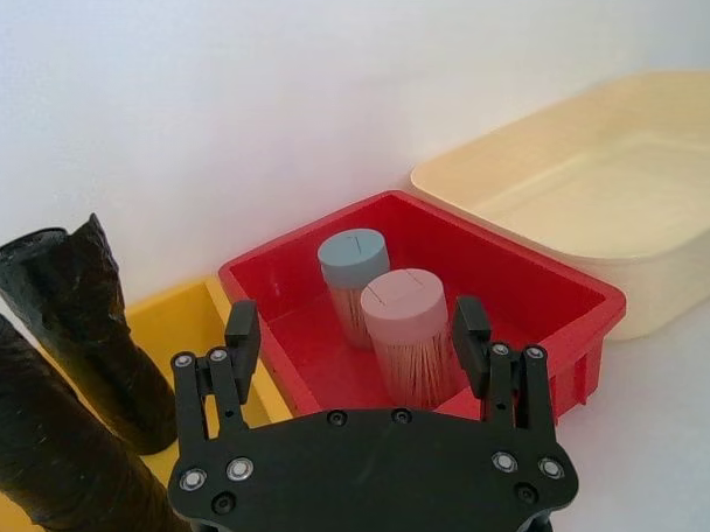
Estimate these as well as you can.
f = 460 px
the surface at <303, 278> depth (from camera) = 0.427 metres
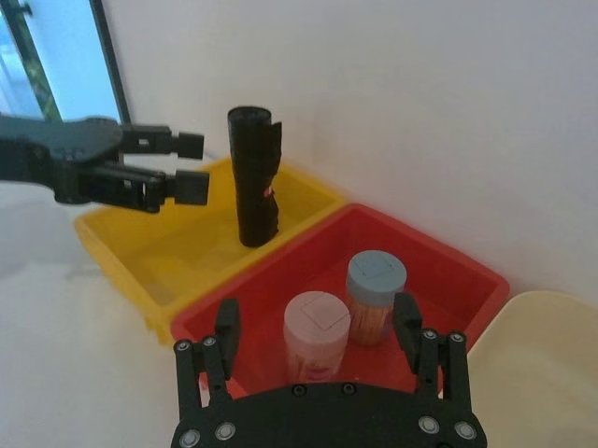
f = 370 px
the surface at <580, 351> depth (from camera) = 0.309 metres
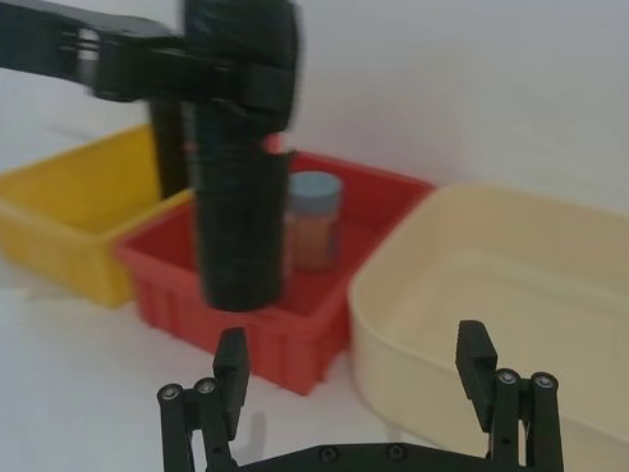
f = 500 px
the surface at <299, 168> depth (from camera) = 0.530 metres
